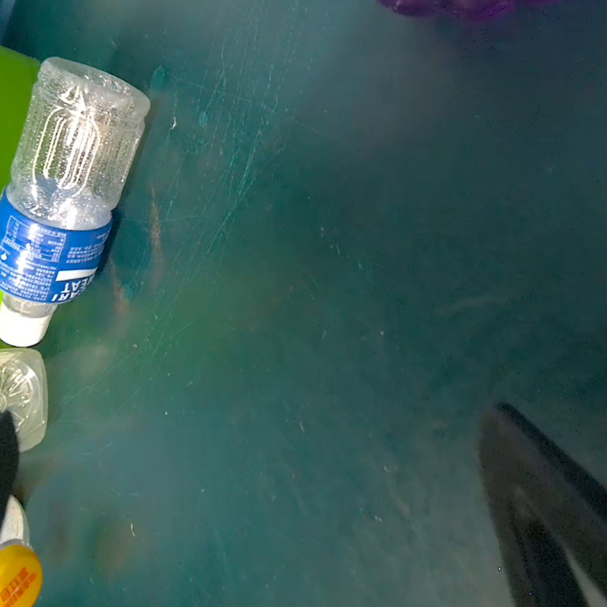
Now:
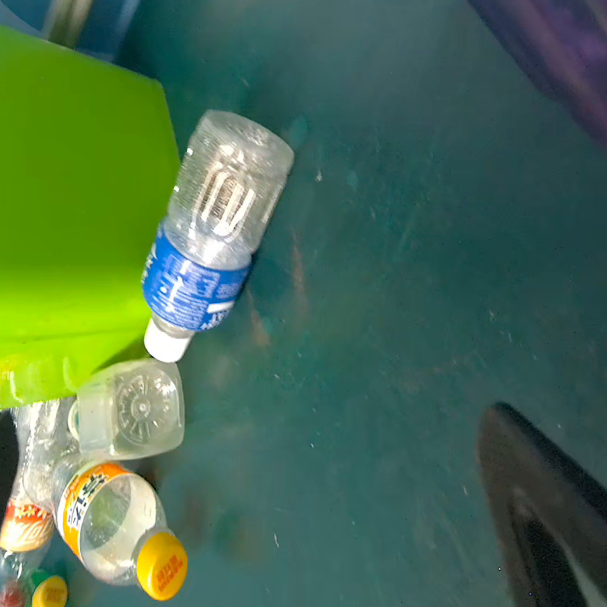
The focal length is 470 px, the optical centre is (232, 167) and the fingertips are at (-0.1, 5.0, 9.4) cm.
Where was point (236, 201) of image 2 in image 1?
[79, 148]
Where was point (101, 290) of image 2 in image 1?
out of view
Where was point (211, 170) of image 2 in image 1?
[49, 114]
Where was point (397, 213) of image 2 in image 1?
[241, 145]
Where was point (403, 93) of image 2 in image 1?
[245, 21]
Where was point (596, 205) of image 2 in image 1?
[408, 94]
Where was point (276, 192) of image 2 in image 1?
[132, 145]
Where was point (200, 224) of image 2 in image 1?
[41, 179]
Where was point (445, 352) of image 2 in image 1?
[283, 280]
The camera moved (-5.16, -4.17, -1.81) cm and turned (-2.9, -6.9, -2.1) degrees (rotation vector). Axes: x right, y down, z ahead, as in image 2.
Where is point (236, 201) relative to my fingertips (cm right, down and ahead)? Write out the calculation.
Same point in image 1: (79, 148)
Lens distortion: small
Without the rotation = (79, 148) rotated by (2.9, 6.9, 2.1) degrees = (140, 121)
Parallax in x = 140 - 236 = -96 px
Pixels from centre = 140 - 232 = -92 px
Depth = (focal length * move right - pixels from centre * move ahead) / parallax = (470 * (-5.16) - (-92) * (-1.81)) / (-96) = (-2425.2 - 166.52) / (-96) = -2591.72 / (-96) = 27.0 cm
Right of the camera: about 0.2 cm
Down from the camera: about 1.8 cm
From the fingertips = (right, down, depth) - fingertips = (0.2, 1.8, 27.0) - (-0.1, 5.0, 9.4) = (0.3, -3.2, 17.6) cm
Between the fingers? no
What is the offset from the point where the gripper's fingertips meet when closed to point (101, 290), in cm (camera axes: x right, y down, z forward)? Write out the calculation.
Same point in image 1: out of view, so can't triangulate
Depth by eye: about 31.4 cm
Right of the camera: about -8.8 cm
Down from the camera: about 7.8 cm
From the fingertips = (right, down, depth) - fingertips = (-8.8, 7.8, 31.4) - (-0.1, 5.0, 9.4) = (-8.7, 2.8, 22.0) cm
Between the fingers? no
